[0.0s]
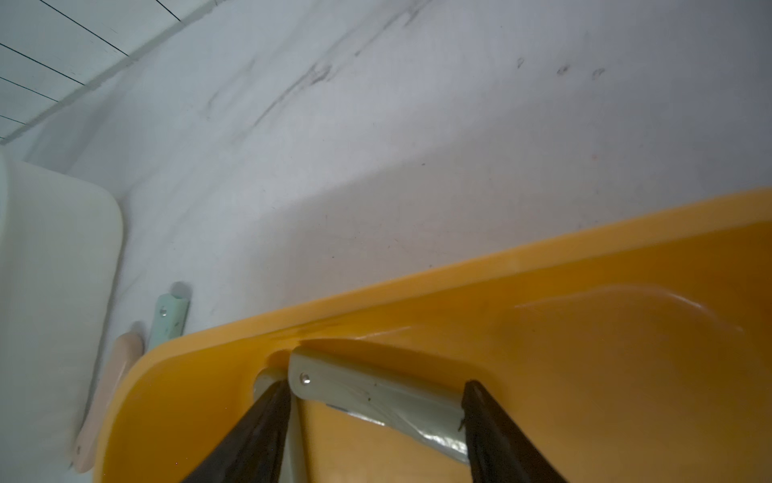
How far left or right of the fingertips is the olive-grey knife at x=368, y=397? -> I'd say 4 mm to the left.
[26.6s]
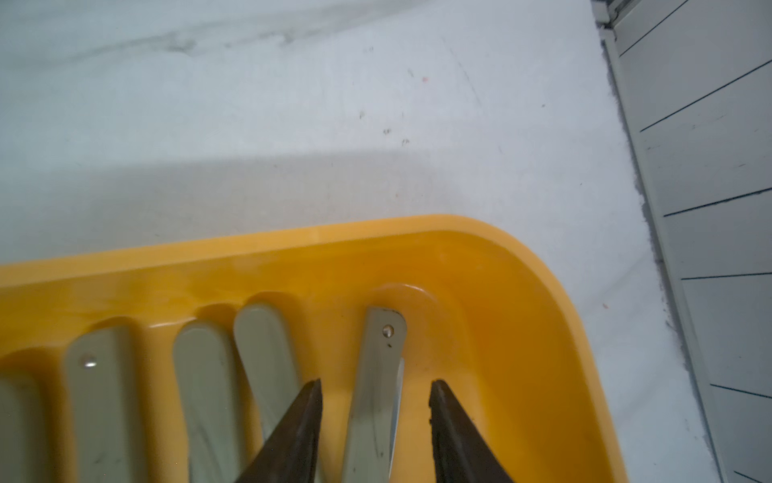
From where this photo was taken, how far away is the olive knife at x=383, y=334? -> It's about 130 mm away.
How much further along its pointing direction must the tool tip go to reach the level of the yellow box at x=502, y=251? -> Estimated 22 mm.
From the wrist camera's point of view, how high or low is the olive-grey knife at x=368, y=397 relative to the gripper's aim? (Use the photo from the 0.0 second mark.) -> Approximately 10 mm down.
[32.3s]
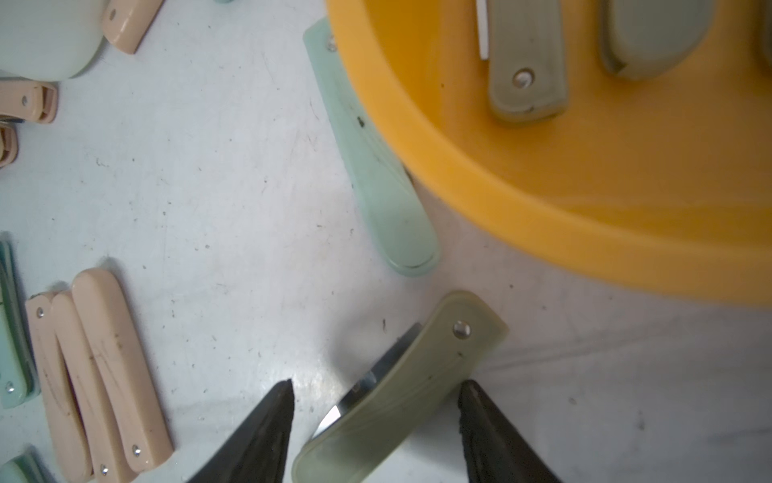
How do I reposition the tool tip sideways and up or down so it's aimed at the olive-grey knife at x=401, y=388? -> It needs 8 mm to the right and 8 mm up.
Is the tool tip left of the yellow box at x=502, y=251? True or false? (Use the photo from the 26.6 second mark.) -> true
